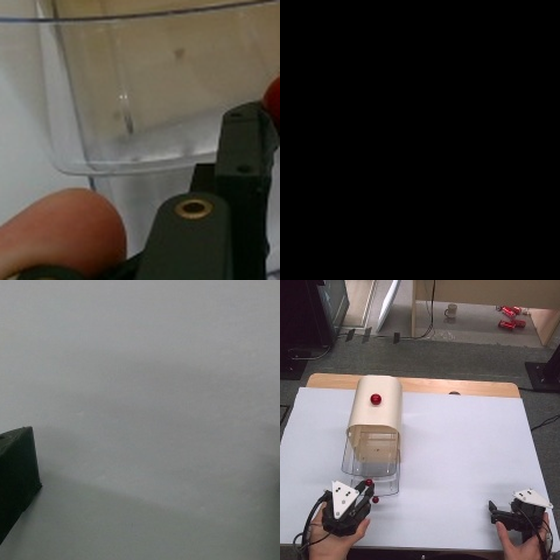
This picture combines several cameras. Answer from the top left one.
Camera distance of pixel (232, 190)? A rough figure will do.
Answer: 8 centimeters
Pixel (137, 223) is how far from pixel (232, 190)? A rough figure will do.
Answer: 15 centimeters
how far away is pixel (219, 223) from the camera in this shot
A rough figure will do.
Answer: 7 centimeters
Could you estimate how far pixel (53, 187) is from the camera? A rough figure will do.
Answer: 25 centimeters
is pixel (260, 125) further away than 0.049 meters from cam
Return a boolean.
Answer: true
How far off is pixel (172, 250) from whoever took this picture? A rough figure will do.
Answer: 7 centimeters
